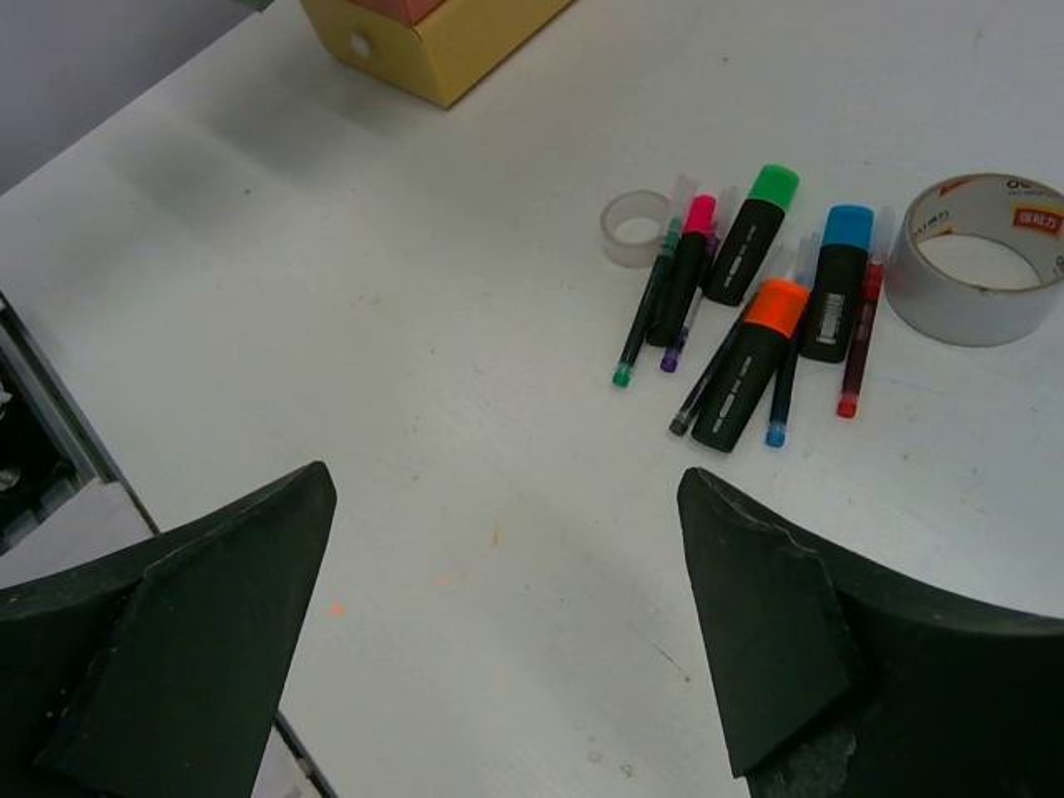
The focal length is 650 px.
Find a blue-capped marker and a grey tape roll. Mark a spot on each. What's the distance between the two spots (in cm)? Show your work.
Blue-capped marker: pixel (848, 231), depth ≈ 38.4 cm
Grey tape roll: pixel (1014, 211), depth ≈ 35.5 cm
Gap across the image ≈ 7.9 cm
Depth gap = 38.4 - 35.5 = 2.9 cm
Straight-line distance = √(gap across the image² + depth gap²) = √(7.9² + 2.9²) = 8.4 cm
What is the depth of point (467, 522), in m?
0.37
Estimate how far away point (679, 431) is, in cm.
36.0
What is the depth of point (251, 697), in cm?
10.7
